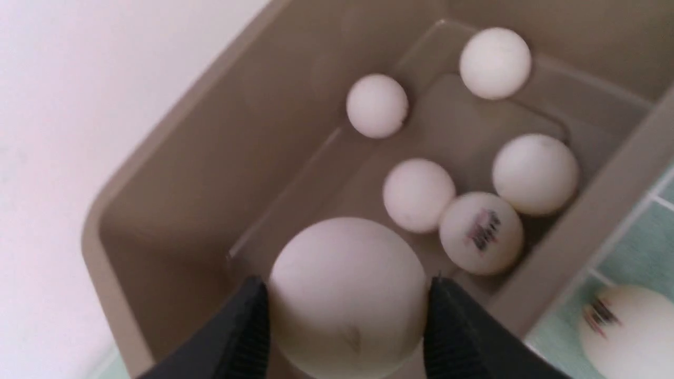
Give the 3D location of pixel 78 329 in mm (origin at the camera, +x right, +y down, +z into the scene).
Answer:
(-197, 101, 362)

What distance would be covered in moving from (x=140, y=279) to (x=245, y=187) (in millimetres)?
97

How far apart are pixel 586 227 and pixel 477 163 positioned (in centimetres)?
13.6

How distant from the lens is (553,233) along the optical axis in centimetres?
15.6

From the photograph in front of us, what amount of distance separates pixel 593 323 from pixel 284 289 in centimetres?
17.8

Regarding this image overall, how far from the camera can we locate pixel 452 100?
0.313 meters

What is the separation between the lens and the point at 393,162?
12.26 inches

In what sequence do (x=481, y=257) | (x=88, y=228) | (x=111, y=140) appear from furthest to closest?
(x=111, y=140)
(x=88, y=228)
(x=481, y=257)

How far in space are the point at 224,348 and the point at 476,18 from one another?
291 mm

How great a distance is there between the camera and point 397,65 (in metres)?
0.351

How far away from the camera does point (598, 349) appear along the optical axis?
21.3 centimetres

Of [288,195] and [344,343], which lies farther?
[288,195]

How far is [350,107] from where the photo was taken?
1.038 ft

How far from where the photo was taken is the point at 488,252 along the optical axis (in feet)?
0.748

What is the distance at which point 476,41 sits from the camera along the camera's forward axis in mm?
278

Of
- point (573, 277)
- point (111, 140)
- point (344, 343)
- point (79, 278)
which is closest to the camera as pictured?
point (344, 343)

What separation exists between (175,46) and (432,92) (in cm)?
17.0

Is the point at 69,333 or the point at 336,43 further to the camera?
the point at 69,333

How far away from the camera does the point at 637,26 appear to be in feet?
0.740

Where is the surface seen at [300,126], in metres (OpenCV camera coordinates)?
(-0.027, -0.048, 0.334)

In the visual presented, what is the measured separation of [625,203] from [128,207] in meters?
0.255

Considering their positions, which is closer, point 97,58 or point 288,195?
point 97,58

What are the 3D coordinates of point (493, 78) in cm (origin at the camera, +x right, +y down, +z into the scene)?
(8.9, -6.8, 27.7)
